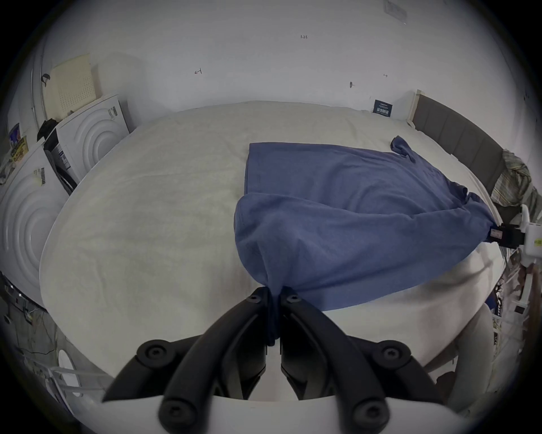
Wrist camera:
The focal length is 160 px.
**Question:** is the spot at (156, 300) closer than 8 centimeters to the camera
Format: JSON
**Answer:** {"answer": false}

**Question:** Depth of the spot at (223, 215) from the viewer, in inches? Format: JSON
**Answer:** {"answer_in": 9.0}

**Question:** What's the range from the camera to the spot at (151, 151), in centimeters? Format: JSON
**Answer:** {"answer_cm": 38.1}

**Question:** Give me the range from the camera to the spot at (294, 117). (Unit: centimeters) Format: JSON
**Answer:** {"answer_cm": 53.6}

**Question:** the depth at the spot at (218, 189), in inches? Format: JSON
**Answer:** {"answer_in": 10.3}

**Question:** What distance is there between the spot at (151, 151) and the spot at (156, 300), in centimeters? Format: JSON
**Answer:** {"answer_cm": 44.9}

